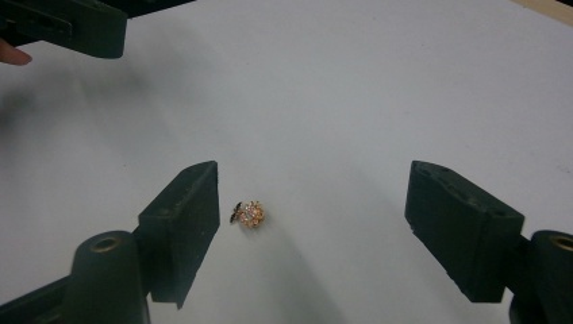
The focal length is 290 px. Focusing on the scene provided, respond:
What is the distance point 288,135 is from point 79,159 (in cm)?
14.1

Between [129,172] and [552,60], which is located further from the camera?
[552,60]

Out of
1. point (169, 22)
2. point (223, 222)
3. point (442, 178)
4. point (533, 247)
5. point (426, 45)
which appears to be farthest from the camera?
point (169, 22)

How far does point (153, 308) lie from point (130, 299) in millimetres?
96

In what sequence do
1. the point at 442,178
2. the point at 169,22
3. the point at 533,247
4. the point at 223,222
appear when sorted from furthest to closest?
the point at 169,22, the point at 223,222, the point at 442,178, the point at 533,247

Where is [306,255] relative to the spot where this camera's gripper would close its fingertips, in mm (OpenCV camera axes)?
(2, 43, 43)

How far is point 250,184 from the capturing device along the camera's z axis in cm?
18.2

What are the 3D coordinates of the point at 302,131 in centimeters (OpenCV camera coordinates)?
(1.1, -2.1, 20.7)

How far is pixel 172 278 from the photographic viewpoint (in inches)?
2.66

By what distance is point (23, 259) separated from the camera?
0.511 feet

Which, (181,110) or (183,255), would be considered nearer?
(183,255)

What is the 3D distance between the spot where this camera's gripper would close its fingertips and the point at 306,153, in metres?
0.09

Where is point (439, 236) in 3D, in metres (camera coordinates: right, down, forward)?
(0.044, 0.022, 0.083)

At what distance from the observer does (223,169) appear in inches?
7.45

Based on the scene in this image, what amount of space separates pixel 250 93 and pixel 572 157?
22.4 centimetres

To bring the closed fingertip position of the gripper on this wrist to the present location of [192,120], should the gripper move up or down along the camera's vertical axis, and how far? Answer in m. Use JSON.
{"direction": "up", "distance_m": 0.036}

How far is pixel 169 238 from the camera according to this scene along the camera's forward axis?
6.5 cm

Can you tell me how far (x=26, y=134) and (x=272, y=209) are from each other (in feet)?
0.61

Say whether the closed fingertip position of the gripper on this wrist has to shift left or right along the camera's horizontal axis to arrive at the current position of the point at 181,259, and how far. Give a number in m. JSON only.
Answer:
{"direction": "left", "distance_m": 0.034}

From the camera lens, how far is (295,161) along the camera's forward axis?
19.2cm

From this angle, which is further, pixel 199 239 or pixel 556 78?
pixel 556 78

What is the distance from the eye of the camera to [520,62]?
9.88 inches

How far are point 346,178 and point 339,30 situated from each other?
172 millimetres

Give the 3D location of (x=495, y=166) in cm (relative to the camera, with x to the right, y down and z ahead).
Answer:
(13.5, 0.3, 18.8)

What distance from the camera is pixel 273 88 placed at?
23.5 centimetres

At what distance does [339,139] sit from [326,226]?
2.56 inches

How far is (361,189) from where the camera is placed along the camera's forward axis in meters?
0.18
